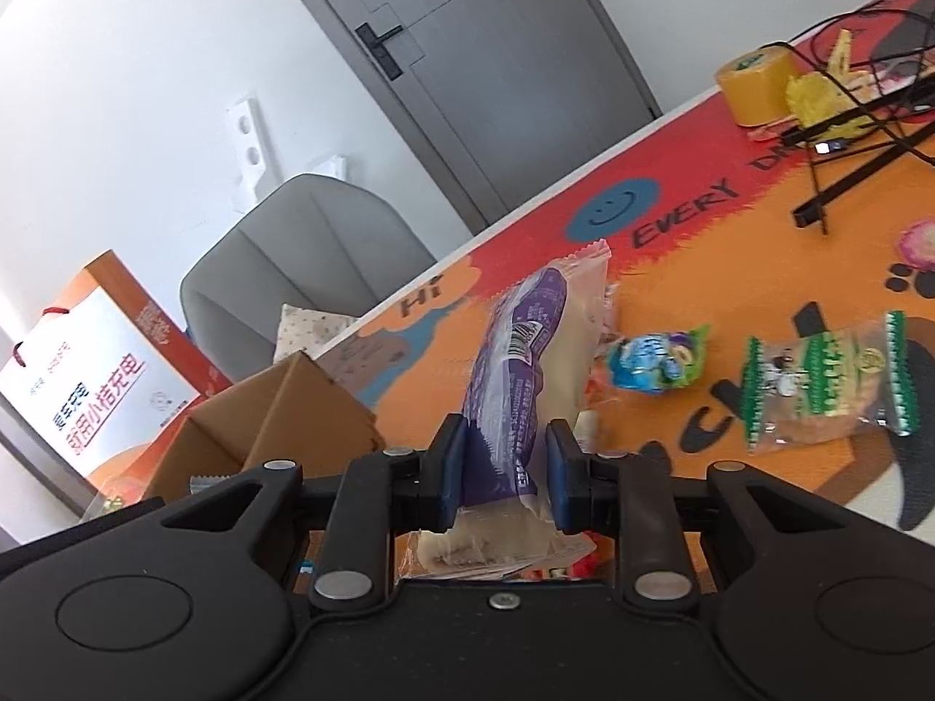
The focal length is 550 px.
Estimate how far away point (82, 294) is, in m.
0.43
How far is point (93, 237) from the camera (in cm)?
179.9
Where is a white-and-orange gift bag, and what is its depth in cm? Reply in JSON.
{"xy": [103, 378], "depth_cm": 45.8}
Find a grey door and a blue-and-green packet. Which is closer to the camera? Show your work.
Grey door: pixel (461, 21), depth ≈ 173.9 cm
Blue-and-green packet: pixel (658, 360), depth ≈ 26.6 cm
Depths: 26.6 < 173.9
Answer: blue-and-green packet
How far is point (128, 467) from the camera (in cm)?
48.7
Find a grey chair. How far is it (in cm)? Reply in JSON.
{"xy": [300, 269], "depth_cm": 101.6}
